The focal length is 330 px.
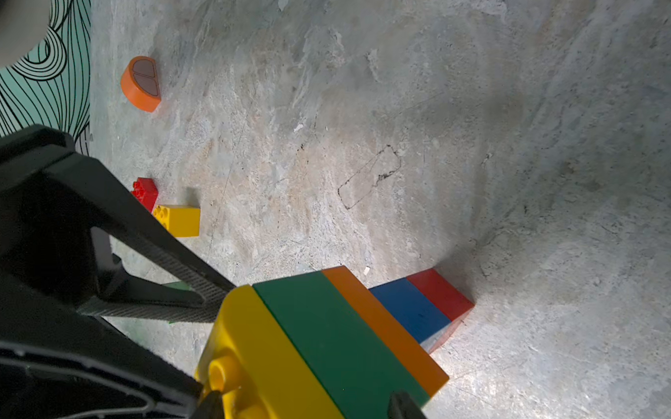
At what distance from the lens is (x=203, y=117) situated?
1.234ft

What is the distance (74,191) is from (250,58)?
258 millimetres

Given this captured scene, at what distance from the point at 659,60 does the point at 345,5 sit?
18.9 cm

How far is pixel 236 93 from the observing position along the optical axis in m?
0.34

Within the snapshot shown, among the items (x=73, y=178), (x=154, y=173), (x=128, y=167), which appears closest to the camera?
(x=73, y=178)

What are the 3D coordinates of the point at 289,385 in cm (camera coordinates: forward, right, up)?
(9.8, -1.4, -4.9)

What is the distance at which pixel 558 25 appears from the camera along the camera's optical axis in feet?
0.62

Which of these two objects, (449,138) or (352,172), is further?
(352,172)

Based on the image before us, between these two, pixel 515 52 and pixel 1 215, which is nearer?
pixel 1 215

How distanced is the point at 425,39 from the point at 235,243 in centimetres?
23.9

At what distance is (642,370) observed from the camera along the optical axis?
0.549 ft

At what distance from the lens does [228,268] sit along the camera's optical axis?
34.6 cm

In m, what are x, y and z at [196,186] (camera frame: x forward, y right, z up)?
(0.383, -0.166, 0.025)

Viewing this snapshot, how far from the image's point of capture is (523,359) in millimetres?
193

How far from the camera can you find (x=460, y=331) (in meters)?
0.21

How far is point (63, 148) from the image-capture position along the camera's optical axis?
0.12 m

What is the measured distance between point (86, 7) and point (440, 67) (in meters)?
0.76

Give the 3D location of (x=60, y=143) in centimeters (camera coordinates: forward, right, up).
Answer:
(12.8, -11.4, 2.6)

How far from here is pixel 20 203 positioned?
0.318 ft

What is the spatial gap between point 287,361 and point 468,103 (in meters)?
0.18

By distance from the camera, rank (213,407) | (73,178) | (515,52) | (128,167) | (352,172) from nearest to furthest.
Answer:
(213,407)
(73,178)
(515,52)
(352,172)
(128,167)

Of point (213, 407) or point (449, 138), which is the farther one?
point (449, 138)

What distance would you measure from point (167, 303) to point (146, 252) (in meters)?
0.03
